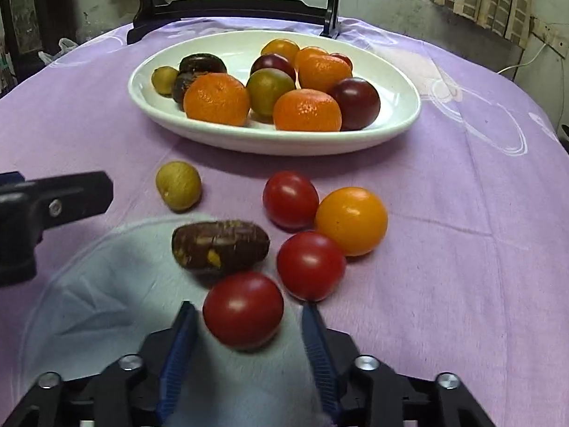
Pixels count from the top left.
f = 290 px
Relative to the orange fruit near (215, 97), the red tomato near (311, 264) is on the right in the image.
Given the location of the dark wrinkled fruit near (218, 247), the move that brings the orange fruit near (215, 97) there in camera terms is 1.0 cm to the right, 9.1 cm down and 5.9 cm back.
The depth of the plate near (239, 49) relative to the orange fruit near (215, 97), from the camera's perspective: farther.
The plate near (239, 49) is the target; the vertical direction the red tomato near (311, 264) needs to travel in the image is up.
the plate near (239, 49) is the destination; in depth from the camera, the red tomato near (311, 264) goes farther
